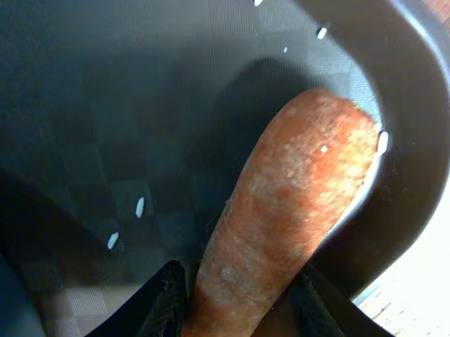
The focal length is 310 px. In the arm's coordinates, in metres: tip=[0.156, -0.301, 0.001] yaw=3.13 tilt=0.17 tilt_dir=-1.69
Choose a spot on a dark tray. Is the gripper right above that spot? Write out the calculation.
Dark tray: at (415, 103)
Going straight down, the gripper lands at: (231, 276)
Offset right in the image ~ 0.048 m
Offset up in the image ~ 0.054 m
Image right, in the arm's axes = (cos(yaw), sin(yaw)) = (cos(3.13), sin(3.13)) = (-1.000, 0.012)
Image up, in the arm's axes = (-sin(yaw), cos(yaw)) = (-0.012, -1.000)
Move = offset right * image right + offset up * image up = 0.048 * (-1.000, 0.012) + 0.054 * (-0.012, -1.000) = (-0.049, -0.053) m
Goal = tip + move = (0.156, -0.301) + (-0.049, -0.053) = (0.107, -0.354) m
Length of the move = sqrt((-0.049)**2 + (-0.053)**2) = 0.072 m
Lined up (within 0.02 m)? 0.072 >= 0.02, so no
